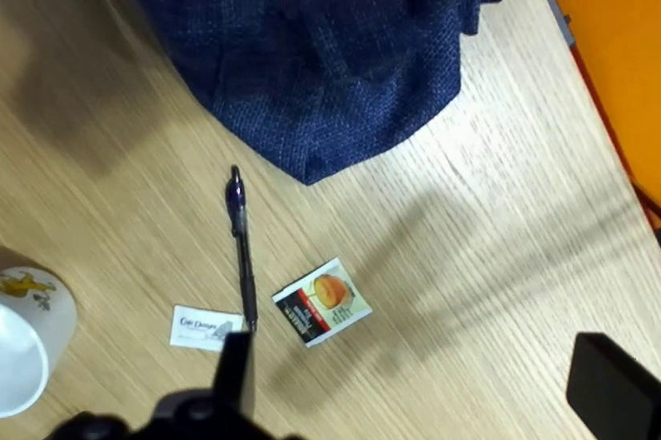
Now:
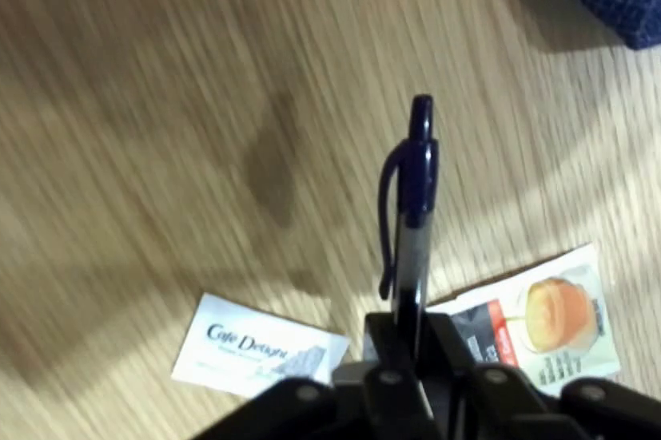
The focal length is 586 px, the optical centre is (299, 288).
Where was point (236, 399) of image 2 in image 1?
[200, 350]
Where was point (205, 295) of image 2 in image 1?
[176, 306]
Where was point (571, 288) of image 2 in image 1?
[332, 278]
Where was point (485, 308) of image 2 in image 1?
[296, 293]
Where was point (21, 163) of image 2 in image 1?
[93, 265]
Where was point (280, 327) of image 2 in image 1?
[211, 315]
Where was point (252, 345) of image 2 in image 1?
[200, 324]
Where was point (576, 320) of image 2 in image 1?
[340, 292]
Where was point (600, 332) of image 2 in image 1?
[353, 295]
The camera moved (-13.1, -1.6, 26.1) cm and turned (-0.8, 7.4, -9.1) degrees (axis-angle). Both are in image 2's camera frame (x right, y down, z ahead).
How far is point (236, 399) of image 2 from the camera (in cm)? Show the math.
Match in image 1: (200, 350)
Lens distortion: small
Without the rotation = (200, 350) rotated by (0.8, -7.4, 9.1) degrees = (112, 321)
Shift in x = 112 − 236 = -124 px
Pixels from centre = 112 − 299 = -187 px
Depth = (focal length × move right − pixels from centre × move ahead) ÷ shift = (586 × (-13.1) − (-187) × 26.1) ÷ (-124) = (-7676.6 − (-4880.7)) ÷ (-124) = -2795.9 ÷ (-124) = 22.5 cm
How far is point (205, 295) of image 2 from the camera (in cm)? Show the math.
Match in image 1: (176, 306)
Lens distortion: small
Without the rotation = (176, 306) rotated by (0.8, -7.4, 9.1) degrees = (94, 272)
Shift in x = 94 − 205 = -111 px
Pixels from centre = 94 − 299 = -205 px
Depth = (focal length × move right − pixels from centre × move ahead) ÷ shift = (586 × (-13.1) − (-205) × 26.1) ÷ (-111) = (-7676.6 − (-5350.5)) ÷ (-111) = -2326.1 ÷ (-111) = 21.0 cm
